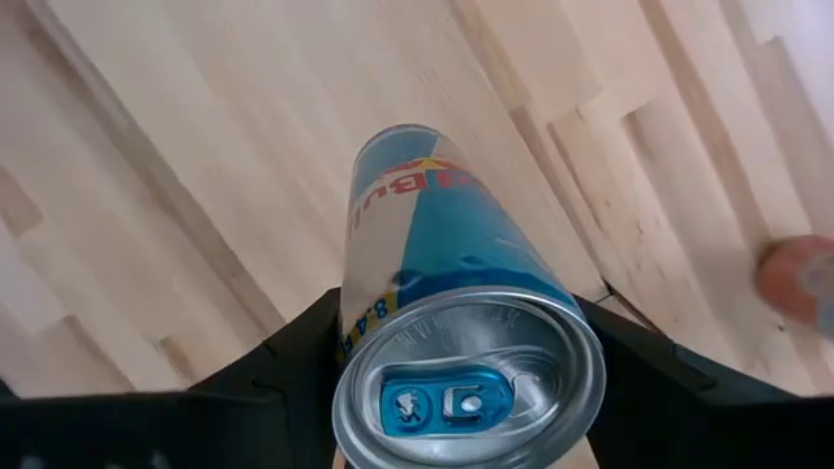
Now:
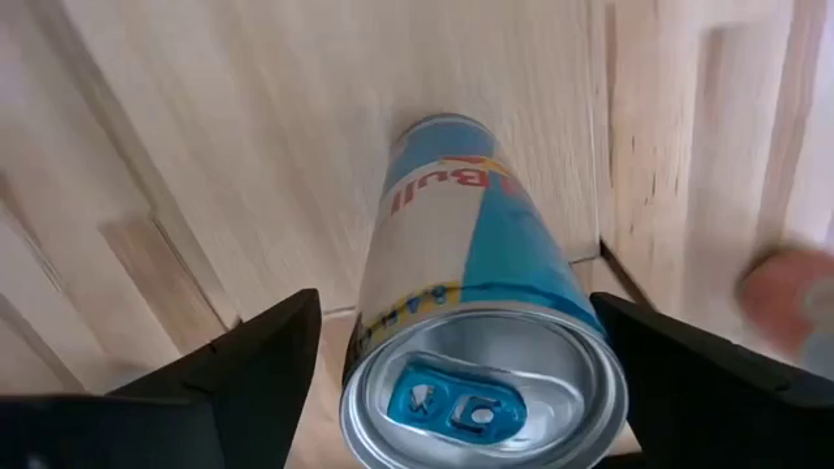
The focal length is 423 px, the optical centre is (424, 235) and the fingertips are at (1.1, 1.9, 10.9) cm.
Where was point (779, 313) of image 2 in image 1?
[793, 297]
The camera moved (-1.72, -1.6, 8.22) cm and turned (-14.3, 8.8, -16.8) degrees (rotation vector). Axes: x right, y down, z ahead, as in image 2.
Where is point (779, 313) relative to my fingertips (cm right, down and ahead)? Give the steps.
In image 1: (793, 297)
Lens distortion: small
Without the rotation = (793, 297) rotated by (14.3, -8.8, 16.8) degrees = (669, 273)
Parallax in x = 669 − 779 = -110 px
Pixels from centre = 669 − 424 = 245 px
Depth = (focal length × move right − pixels from centre × move ahead) / parallax = (423 × (-1.72) − 245 × 8.22) / (-110) = (-727.56 − 2013.9) / (-110) = -2741.46 / (-110) = 24.9 cm
Right of the camera ≈ 21.2 cm
Down from the camera ≈ 4.7 cm
From the fingertips = (right, down, depth) − fingertips = (21.2, 4.7, 24.9) − (1.1, 1.9, 10.9) = (20.1, 2.8, 14.0) cm
Would the fingertips close on that exact spot? no
